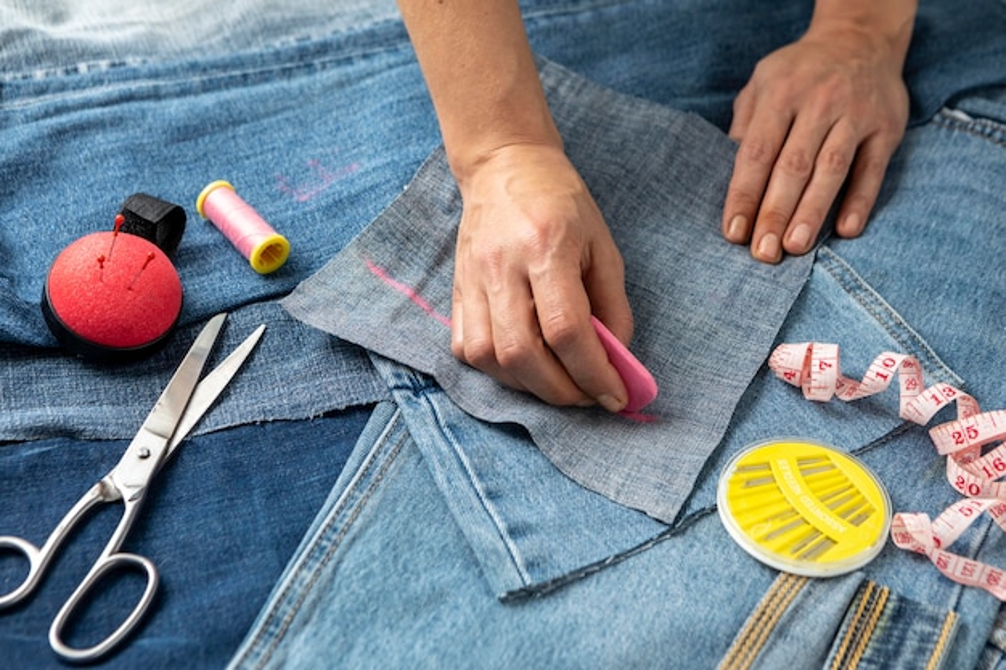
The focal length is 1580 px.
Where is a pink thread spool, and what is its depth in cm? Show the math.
Position in the image: (243, 227)
Opposite edges: (204, 188), (280, 265)
Apparent size = √((280 - 204)² + (265 - 188)²) = 108 px
True size ≈ 4.2 cm
Depth = focal length × true size / apparent size = 1580 × 4.2 / 108 = 61.4 cm
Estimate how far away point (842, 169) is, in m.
0.653
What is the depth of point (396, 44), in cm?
71.0
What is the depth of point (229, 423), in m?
0.567
